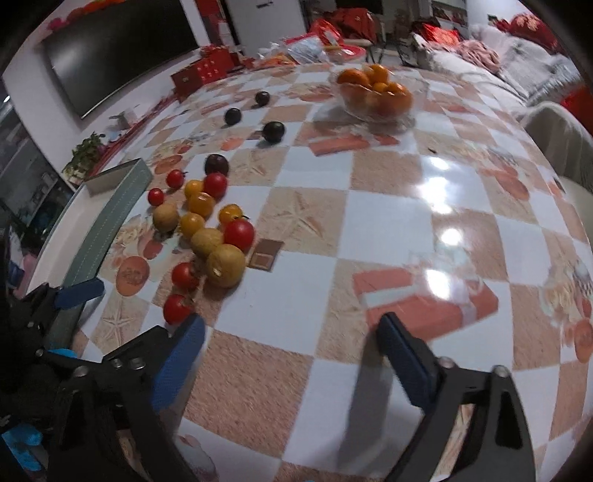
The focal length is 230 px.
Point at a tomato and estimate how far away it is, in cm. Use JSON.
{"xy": [239, 233], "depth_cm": 14.9}
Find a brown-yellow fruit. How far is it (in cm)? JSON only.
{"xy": [165, 216], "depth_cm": 17.7}
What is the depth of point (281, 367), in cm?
11.5
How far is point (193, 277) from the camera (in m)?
0.145
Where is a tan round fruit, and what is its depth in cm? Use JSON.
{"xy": [225, 263], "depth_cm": 13.2}
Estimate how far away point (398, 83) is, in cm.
17.9
